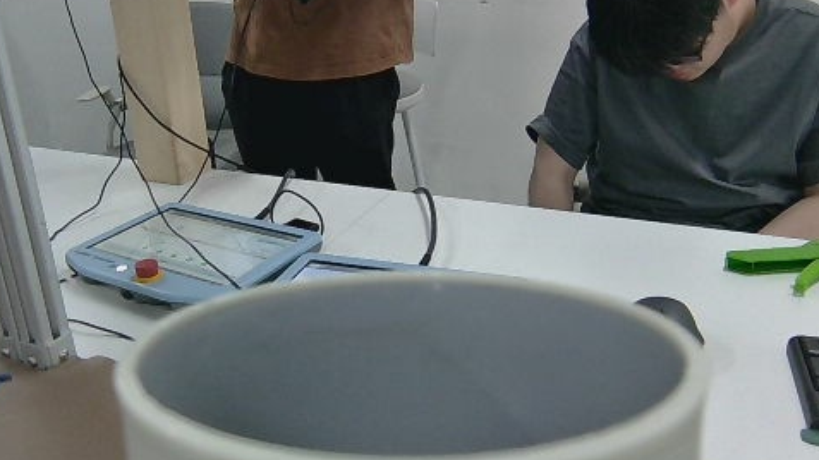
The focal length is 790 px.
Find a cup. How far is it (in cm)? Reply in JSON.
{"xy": [344, 438], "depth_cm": 19.1}
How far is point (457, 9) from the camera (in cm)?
238.6
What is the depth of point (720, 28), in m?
1.213
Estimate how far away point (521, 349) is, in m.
0.175
